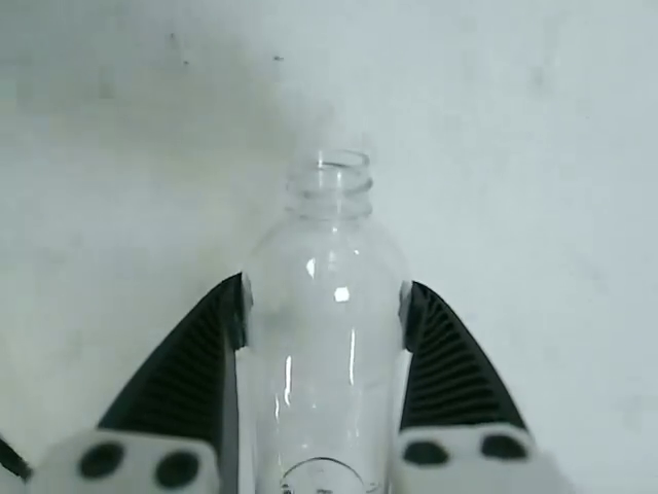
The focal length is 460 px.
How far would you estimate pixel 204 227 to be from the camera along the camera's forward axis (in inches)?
7.28

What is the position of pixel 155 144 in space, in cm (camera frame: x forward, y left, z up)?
(17.2, 6.8, 3.8)

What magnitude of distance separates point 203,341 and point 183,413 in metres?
0.022

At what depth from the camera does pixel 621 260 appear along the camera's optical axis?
0.611 feet

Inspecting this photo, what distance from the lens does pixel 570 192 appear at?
0.576 ft

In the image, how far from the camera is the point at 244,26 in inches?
6.04

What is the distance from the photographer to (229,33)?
155 mm

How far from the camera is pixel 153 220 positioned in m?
0.185

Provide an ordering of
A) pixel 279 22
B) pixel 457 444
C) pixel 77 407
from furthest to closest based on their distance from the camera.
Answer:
pixel 77 407 → pixel 279 22 → pixel 457 444

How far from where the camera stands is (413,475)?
0.071 m

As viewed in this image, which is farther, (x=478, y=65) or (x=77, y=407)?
(x=77, y=407)

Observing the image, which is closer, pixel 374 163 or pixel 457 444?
pixel 457 444

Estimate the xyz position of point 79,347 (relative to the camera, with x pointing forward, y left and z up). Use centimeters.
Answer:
(21.2, 11.9, -4.6)

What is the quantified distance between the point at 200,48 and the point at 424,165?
0.087m

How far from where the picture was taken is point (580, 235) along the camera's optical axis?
182mm

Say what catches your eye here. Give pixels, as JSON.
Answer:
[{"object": "clear bottle", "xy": [324, 257]}]

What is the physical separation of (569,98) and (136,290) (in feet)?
0.603

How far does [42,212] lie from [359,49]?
13.9cm
